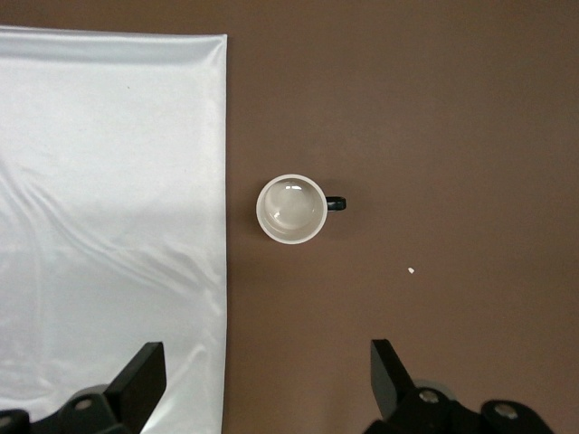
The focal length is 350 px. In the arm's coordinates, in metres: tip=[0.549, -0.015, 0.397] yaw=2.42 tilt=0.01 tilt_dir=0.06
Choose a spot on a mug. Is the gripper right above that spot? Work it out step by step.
Mug: pixel (291, 208)
Spot straight below the gripper: (284, 225)
Error right in the image ≈ 0.011 m
Error up in the image ≈ 0.027 m
Image right, in the arm's axes = (cos(yaw), sin(yaw)) = (cos(2.42), sin(2.42)) = (-0.751, 0.661)
Image up, in the arm's axes = (-sin(yaw), cos(yaw)) = (-0.661, -0.751)
Move = error right × image right + error up × image up = 0.011 × (-0.751, 0.661) + 0.027 × (-0.661, -0.751) = (-0.026, -0.013) m
New position = tip + move = (0.549, -0.015) + (-0.026, -0.013) = (0.523, -0.028) m
Length of the move = √((-0.026)² + (-0.013)²) = 0.029 m
Lined up (within 0.02 m)? 0.029 ≥ 0.02, so no
